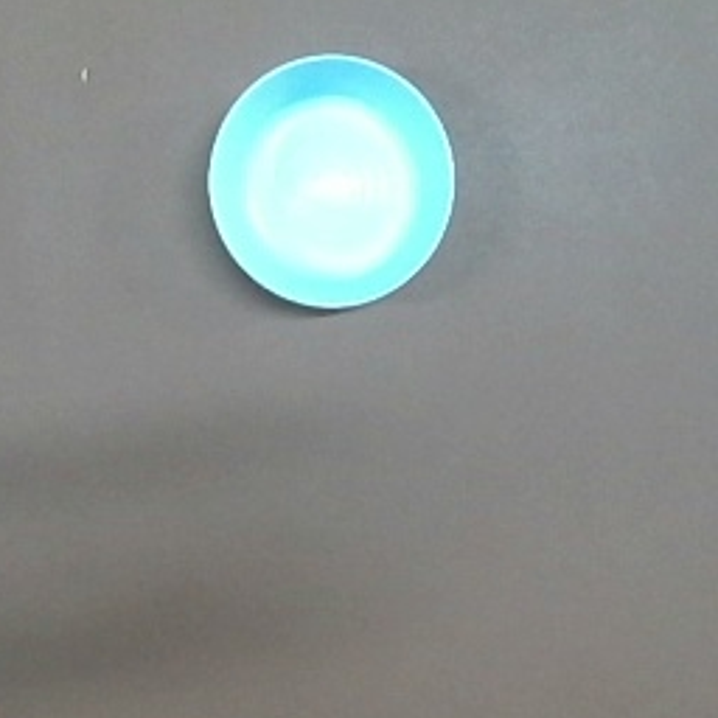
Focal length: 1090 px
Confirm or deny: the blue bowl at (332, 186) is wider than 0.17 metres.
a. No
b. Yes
a
